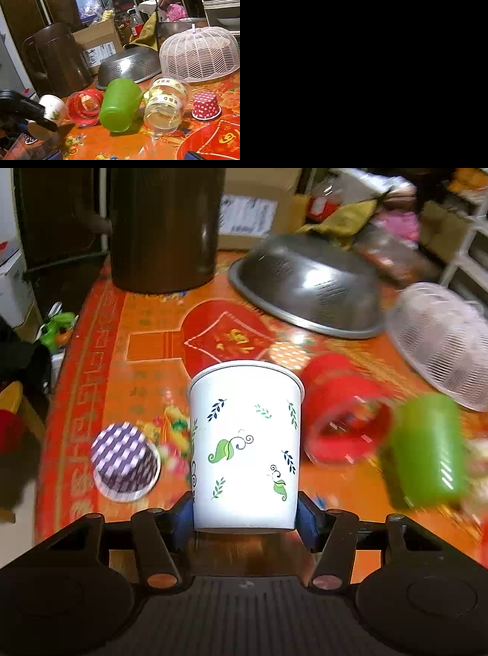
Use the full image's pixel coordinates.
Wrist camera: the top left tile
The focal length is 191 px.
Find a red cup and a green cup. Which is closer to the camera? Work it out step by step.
Red cup: at (83, 106), depth ≈ 40.7 cm
Green cup: at (120, 106), depth ≈ 31.2 cm
Comparison: 31.2 < 40.7
Closer to the camera: green cup
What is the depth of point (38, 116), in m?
0.279
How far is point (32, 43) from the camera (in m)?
0.607
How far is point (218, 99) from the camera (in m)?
0.325
